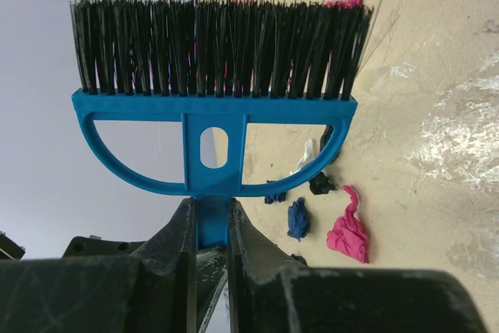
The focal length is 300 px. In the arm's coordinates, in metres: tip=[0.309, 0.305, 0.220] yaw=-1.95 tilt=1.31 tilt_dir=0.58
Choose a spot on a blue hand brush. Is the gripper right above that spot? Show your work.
Blue hand brush: at (205, 64)
Where the gripper would land: (487, 187)
Gap right in the picture ≈ 0.028 m, after correcting for the viewing angle (in raw pixels, the point is left of the landing spot)
Gap up in the picture ≈ 0.071 m
Picture right, in the arm's axes = (cos(yaw), sin(yaw)) = (cos(-1.95), sin(-1.95)) = (-0.370, -0.929)
Picture up, in the arm's axes = (-sin(yaw), cos(yaw)) = (0.929, -0.370)
Move = gap right · picture right + gap up · picture up = 0.028 · (-0.370, -0.929) + 0.071 · (0.929, -0.370) = (0.056, -0.052) m
New position = tip + move = (0.309, 0.305) + (0.056, -0.052) = (0.365, 0.253) m
Length of the move = √(0.056² + (-0.052)²) = 0.076 m
Lined up (within 0.02 m)? 0.076 ≥ 0.02, so no
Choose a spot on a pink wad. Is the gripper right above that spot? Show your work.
Pink wad: at (346, 237)
Where the gripper would land: (487, 187)
Gap right in the picture ≈ -0.108 m
Gap up in the picture ≈ -0.084 m
Picture right, in the arm's axes = (cos(yaw), sin(yaw)) = (cos(-1.95), sin(-1.95)) = (-0.370, -0.929)
Picture up, in the arm's axes = (-sin(yaw), cos(yaw)) = (0.929, -0.370)
Move = gap right · picture right + gap up · picture up = -0.108 · (-0.370, -0.929) + (-0.084) · (0.929, -0.370) = (-0.038, 0.131) m
New position = tip + move = (0.309, 0.305) + (-0.038, 0.131) = (0.271, 0.436) m
Length of the move = √((-0.038)² + 0.131²) = 0.136 m
Lined up (within 0.02 m)? 0.136 ≥ 0.02, so no
